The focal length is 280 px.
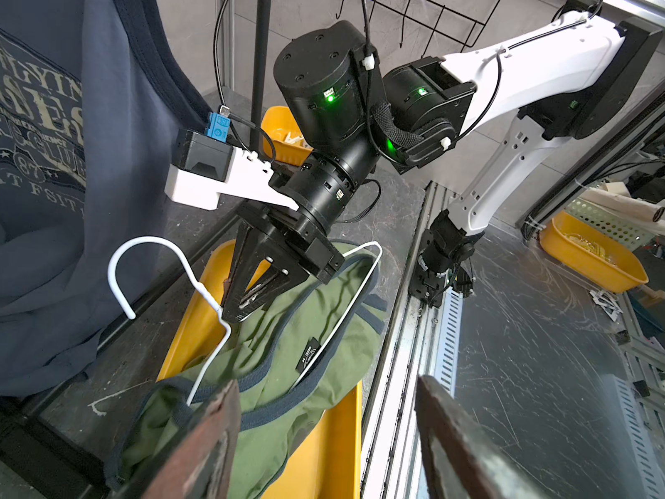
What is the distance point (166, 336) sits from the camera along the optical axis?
41.6 centimetres

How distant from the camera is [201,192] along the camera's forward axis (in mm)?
184

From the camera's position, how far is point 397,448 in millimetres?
421

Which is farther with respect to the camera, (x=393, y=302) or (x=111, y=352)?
(x=393, y=302)

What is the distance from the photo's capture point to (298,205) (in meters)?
0.237

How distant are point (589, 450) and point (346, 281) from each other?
0.519m

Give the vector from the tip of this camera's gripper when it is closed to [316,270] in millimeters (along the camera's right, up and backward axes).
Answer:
(-13, 30, -153)

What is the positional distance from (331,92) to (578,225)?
38.22 inches

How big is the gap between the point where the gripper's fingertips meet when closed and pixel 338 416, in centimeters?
34.0

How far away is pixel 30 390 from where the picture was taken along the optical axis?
0.312 metres

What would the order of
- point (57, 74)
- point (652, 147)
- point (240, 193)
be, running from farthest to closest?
point (652, 147)
point (57, 74)
point (240, 193)

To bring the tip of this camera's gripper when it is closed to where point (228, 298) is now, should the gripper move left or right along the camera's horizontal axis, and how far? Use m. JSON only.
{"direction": "left", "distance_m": 0.088}

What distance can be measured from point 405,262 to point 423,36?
0.495 metres

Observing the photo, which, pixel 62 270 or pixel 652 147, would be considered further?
pixel 652 147

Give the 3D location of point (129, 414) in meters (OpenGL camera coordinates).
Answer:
(-0.257, -0.194, -0.354)

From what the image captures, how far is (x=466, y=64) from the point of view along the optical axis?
264mm

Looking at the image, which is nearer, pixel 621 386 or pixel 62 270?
pixel 62 270

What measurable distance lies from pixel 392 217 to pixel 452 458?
2.213 feet

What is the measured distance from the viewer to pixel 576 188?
0.698m

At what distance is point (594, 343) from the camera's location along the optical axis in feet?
2.134

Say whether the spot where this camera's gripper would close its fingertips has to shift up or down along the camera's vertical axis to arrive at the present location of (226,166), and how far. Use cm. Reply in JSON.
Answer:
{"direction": "up", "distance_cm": 10.1}

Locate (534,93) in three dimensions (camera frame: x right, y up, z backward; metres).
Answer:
(0.215, 0.156, -0.296)

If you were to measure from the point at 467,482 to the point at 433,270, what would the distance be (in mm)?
578

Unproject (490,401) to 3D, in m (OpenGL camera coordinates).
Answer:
(0.273, -0.245, -0.500)

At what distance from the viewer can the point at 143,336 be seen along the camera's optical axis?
1.334 ft

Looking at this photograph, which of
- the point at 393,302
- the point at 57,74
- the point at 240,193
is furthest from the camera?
the point at 393,302

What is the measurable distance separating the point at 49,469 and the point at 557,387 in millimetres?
767
